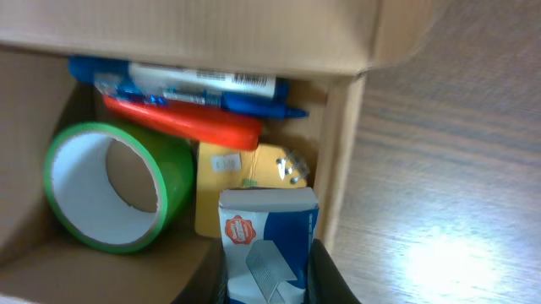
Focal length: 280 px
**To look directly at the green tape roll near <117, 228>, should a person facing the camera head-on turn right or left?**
Right

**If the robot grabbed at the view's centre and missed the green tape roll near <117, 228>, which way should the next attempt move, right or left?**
Left

